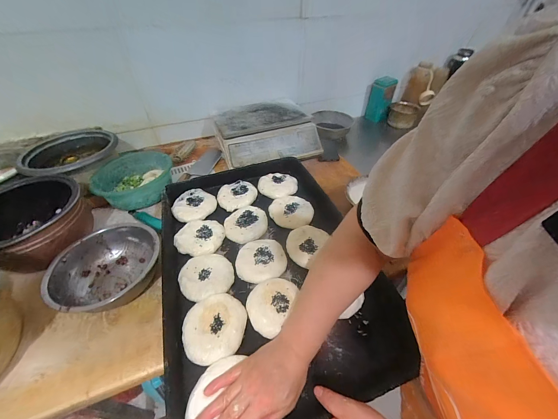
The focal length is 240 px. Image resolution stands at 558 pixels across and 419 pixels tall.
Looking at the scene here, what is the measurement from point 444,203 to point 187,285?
453 millimetres

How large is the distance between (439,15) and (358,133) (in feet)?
1.676

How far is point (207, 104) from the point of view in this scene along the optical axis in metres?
0.883

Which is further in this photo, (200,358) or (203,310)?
(203,310)

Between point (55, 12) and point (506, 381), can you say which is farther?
point (55, 12)

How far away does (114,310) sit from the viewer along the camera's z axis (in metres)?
0.467

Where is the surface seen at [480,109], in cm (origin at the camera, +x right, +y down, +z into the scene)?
(15.3, -7.6, 18.4)

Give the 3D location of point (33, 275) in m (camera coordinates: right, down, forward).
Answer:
(-0.540, 0.146, 0.532)

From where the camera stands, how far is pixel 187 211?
0.622 m

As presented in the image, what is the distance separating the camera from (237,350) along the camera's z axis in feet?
1.340

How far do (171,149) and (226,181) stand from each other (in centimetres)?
29.8

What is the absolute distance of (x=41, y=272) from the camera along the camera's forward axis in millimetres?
540

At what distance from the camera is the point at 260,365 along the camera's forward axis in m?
0.356

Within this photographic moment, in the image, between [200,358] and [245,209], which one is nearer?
[200,358]

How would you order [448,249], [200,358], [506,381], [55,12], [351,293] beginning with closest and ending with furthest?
[506,381]
[448,249]
[351,293]
[200,358]
[55,12]

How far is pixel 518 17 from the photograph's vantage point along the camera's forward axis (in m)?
1.042

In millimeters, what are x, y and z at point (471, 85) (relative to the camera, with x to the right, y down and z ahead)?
(157, -100, 197)

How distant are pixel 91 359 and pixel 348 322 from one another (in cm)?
45.0

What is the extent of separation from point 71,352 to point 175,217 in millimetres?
315

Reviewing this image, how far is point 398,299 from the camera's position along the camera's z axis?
447 mm

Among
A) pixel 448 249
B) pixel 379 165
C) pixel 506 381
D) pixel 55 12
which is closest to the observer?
pixel 506 381

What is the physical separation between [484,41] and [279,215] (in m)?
1.265

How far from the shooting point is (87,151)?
75.8cm
